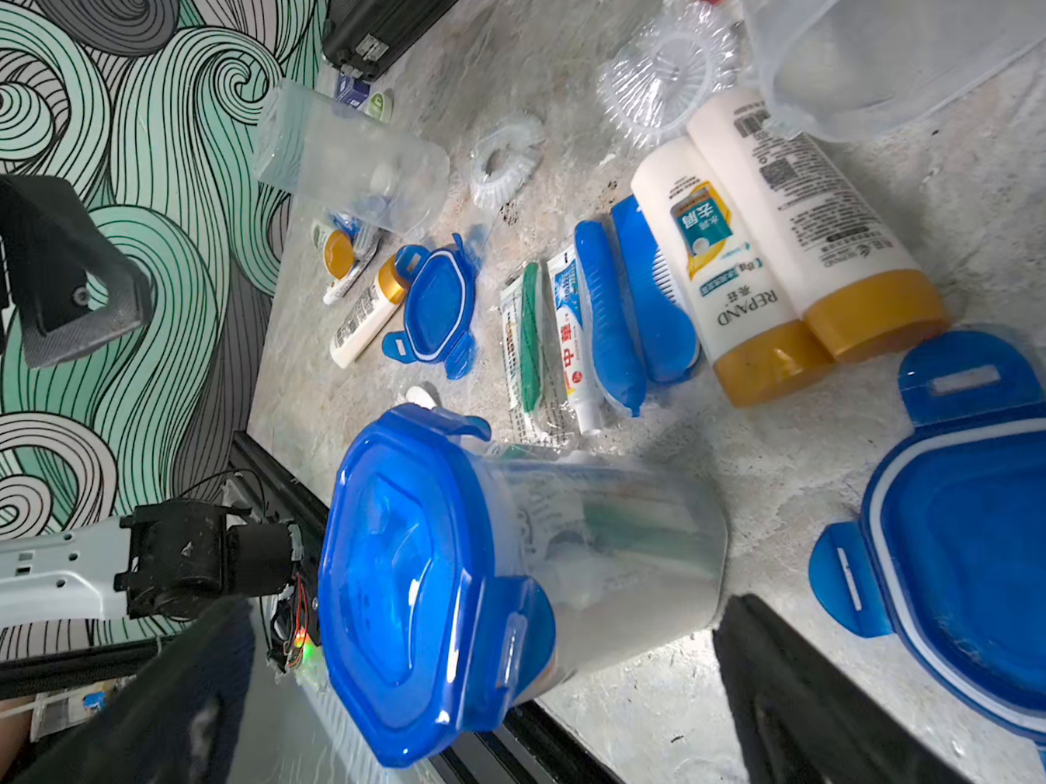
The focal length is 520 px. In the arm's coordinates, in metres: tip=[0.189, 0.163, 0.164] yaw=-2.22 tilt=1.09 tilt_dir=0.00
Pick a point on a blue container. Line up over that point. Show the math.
Blue container: pixel (1022, 550)
Where the gripper would land: (805, 572)
Offset right in the picture: about 0.061 m
Offset up in the picture: about 0.010 m
Picture right, in the arm's axes = (cos(yaw), sin(yaw)) = (cos(-2.22), sin(-2.22)) = (-0.605, -0.797)
Picture up, in the arm's axes = (-sin(yaw), cos(yaw)) = (0.797, -0.605)
Move = offset right * picture right + offset up * picture up = 0.061 * (-0.605, -0.797) + 0.010 * (0.797, -0.605) = (-0.029, -0.055) m
Target = tip + move = (0.189, 0.163) + (-0.029, -0.055) = (0.160, 0.108) m
Distance to move = sqrt((-0.029)^2 + (-0.055)^2) = 0.062 m
Lined up before moving (within 0.02 m)? 0.062 >= 0.02, so no
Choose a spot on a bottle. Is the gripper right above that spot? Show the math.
Bottle: pixel (867, 301)
Where the gripper would land: (805, 572)
Offset right in the picture: about 0.041 m
Offset up in the picture: about 0.083 m
Picture right, in the arm's axes = (cos(yaw), sin(yaw)) = (cos(-2.22), sin(-2.22)) = (-0.605, -0.797)
Picture up, in the arm's axes = (-sin(yaw), cos(yaw)) = (0.797, -0.605)
Move = offset right * picture right + offset up * picture up = 0.041 * (-0.605, -0.797) + 0.083 * (0.797, -0.605) = (0.041, -0.083) m
Target = tip + move = (0.189, 0.163) + (0.041, -0.083) = (0.230, 0.080) m
Distance to move = sqrt(0.041^2 + (-0.083)^2) = 0.093 m
Lined up (within 0.02 m)? 0.093 >= 0.02, so no
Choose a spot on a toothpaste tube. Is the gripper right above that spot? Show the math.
Toothpaste tube: pixel (582, 388)
Where the gripper would land: (805, 572)
Offset right in the picture: about -0.091 m
Offset up in the picture: about 0.079 m
Picture right, in the arm's axes = (cos(yaw), sin(yaw)) = (cos(-2.22), sin(-2.22)) = (-0.605, -0.797)
Picture up, in the arm's axes = (-sin(yaw), cos(yaw)) = (0.797, -0.605)
Move = offset right * picture right + offset up * picture up = -0.091 * (-0.605, -0.797) + 0.079 * (0.797, -0.605) = (0.118, 0.025) m
Target = tip + move = (0.189, 0.163) + (0.118, 0.025) = (0.307, 0.188) m
Distance to move = sqrt(0.118^2 + 0.025^2) = 0.121 m
Lined up (within 0.02 m)? 0.121 >= 0.02, so no
